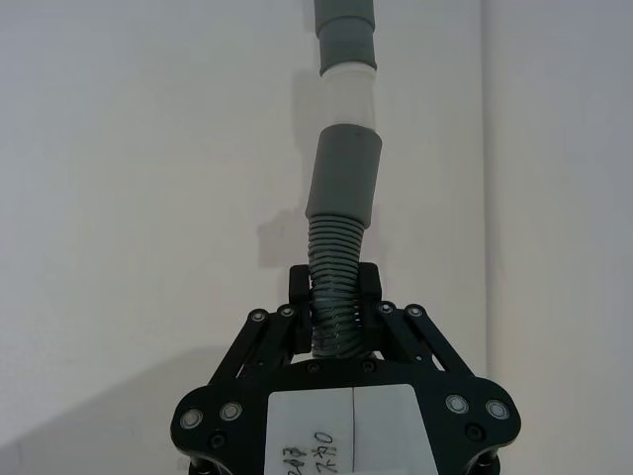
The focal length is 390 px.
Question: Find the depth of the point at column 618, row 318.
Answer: 11.0 in.

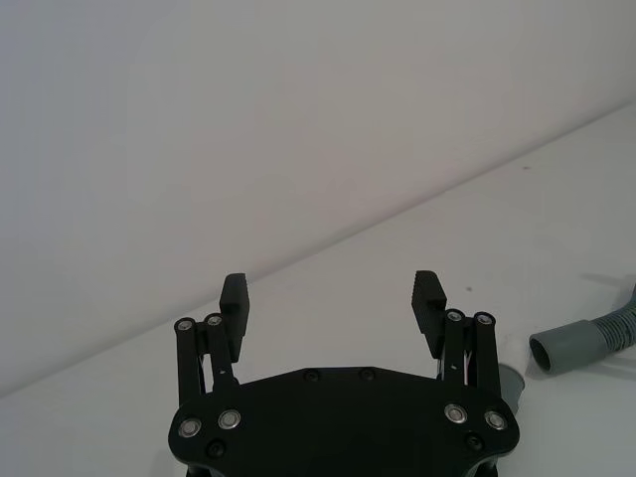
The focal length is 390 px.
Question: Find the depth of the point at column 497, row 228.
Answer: 16.6 in.

